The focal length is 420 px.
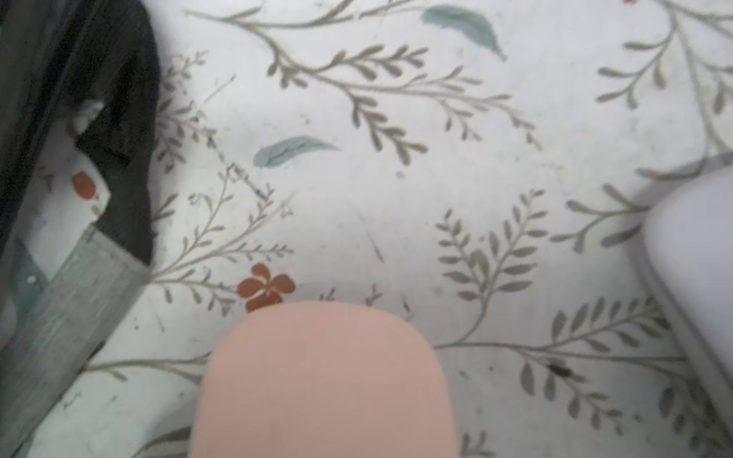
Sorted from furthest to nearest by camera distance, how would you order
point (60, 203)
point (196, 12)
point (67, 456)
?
point (196, 12) > point (60, 203) > point (67, 456)

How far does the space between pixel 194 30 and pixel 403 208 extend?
0.281 ft

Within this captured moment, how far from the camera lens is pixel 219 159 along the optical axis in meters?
0.121

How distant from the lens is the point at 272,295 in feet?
0.361

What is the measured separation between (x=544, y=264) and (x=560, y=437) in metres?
0.040

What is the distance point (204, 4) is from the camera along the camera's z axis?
0.449 feet

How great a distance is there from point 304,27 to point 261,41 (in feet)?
0.047

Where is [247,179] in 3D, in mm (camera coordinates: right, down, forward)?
(-35, -13, 120)

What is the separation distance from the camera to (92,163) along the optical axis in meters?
0.114

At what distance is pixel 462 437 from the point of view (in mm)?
105

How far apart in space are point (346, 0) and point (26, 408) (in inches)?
5.77

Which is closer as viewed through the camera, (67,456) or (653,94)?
(67,456)

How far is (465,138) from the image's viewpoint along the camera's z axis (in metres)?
0.131

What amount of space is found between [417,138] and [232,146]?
0.177ft

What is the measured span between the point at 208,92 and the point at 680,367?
143 mm

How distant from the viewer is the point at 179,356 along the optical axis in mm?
102

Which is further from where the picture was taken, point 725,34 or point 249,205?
point 725,34

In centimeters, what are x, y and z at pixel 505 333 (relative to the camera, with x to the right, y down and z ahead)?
(3.4, 2.5, 11.5)

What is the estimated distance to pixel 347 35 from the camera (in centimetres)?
13.8

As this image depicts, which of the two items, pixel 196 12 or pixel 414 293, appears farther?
pixel 196 12

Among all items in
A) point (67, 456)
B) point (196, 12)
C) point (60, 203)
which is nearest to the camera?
point (67, 456)

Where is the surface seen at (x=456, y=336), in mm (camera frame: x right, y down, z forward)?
(22, 26, 113)

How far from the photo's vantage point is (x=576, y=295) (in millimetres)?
120
